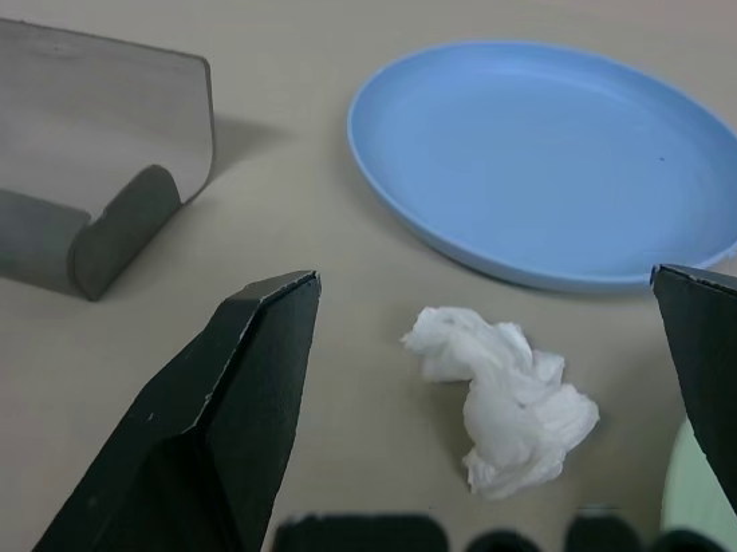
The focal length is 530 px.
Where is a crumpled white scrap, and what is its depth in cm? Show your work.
Pixel: (501, 395)
Endpoints: (469, 309), (549, 480)
Size in the image = √((549 - 469)² + (480 - 309)²) = 189 px
Physical size ≈ 5.1 cm
Distance = focal length · physical size / size in the image = 530 · 5.1 / 189 = 14.3 cm
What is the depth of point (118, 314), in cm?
17.7
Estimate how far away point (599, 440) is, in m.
0.16
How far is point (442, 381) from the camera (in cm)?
16.0
